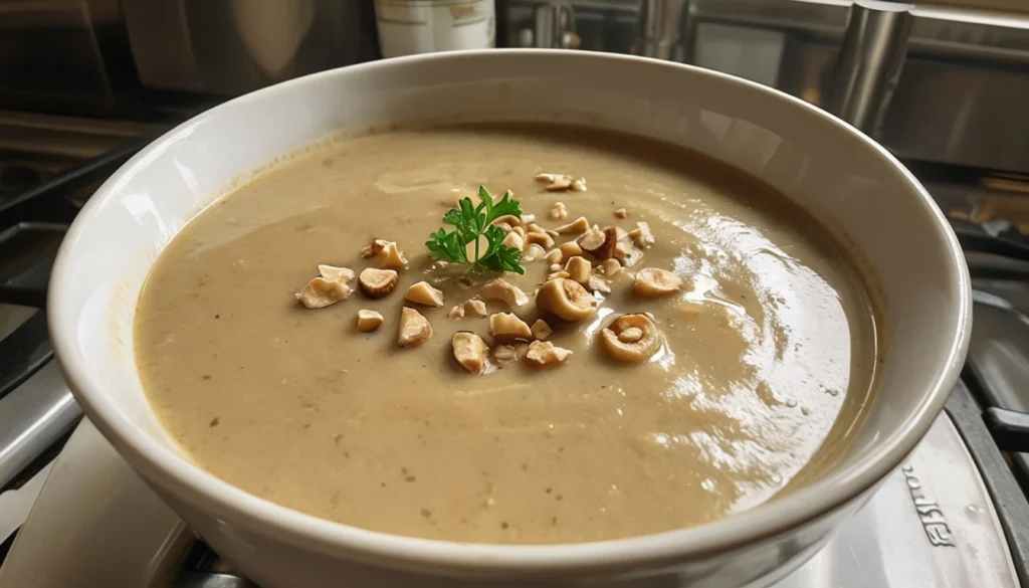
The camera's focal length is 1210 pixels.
quick q: the bowl rim at pixel <448, 550> farther from cam than the toasted nut garnish at pixel <566, 300>? Yes or no? Answer: no
Given the parsley sprig at pixel <475, 228> and the spot at <736, 166>, return the one farther from the camera. Answer: the spot at <736, 166>
i need the depth for the spot at <757, 284> Answer: 30.7 centimetres
From this vantage point, how far off is the spot at <827, 225>? Answer: 33.1 centimetres
